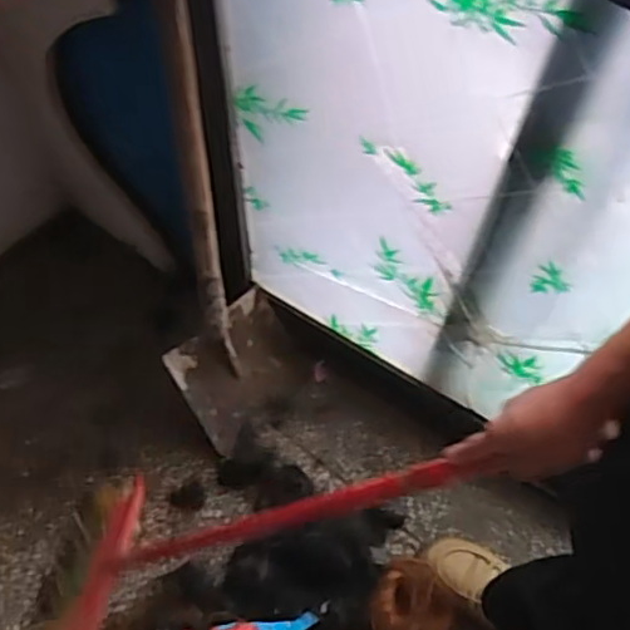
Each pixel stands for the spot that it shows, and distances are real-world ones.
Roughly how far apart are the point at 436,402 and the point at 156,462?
0.470 metres

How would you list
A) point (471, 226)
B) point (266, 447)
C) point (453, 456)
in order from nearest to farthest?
point (453, 456) < point (471, 226) < point (266, 447)

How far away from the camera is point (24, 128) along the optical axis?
1121mm

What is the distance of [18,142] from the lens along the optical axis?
3.728ft

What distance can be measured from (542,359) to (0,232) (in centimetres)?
91.9

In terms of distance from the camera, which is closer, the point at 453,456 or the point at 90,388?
the point at 453,456

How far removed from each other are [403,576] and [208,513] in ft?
1.037

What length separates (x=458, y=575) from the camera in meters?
1.060

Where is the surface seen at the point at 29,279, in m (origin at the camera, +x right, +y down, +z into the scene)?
(-0.483, -0.062, 1.295)

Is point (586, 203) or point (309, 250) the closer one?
point (586, 203)

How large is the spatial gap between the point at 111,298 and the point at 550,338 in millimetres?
783

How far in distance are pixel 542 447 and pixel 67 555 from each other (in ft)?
2.811

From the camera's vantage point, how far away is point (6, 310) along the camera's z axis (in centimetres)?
127.9

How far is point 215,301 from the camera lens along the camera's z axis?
106.0 centimetres

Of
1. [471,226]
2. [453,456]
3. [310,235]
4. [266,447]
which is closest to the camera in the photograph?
[453,456]

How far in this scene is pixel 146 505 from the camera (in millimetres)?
1153

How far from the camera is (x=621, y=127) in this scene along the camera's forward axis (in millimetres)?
589

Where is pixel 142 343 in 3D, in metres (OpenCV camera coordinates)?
(-0.295, 0.048, 1.298)

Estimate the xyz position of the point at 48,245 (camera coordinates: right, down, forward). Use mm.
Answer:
(-463, -123, 1323)

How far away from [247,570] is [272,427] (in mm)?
236

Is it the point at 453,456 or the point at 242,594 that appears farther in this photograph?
the point at 242,594

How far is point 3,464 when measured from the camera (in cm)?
119.5

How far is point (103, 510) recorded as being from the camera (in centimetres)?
115.2
